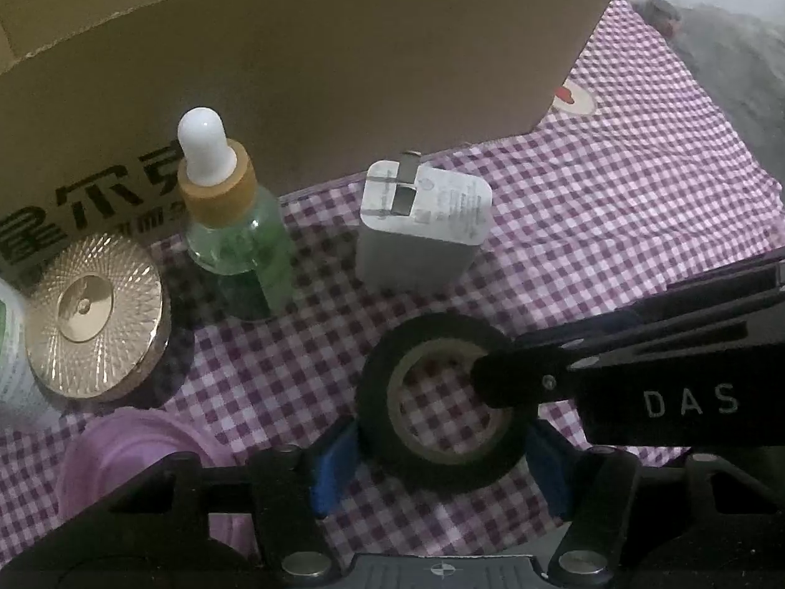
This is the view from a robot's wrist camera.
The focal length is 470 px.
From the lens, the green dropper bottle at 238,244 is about 11.7cm away.
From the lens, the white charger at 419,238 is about 14.3cm away.
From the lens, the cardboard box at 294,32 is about 11.0cm away.
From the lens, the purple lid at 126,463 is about 13.3cm away.
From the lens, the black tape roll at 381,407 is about 15.5cm away.
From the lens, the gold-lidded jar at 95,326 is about 11.3cm away.
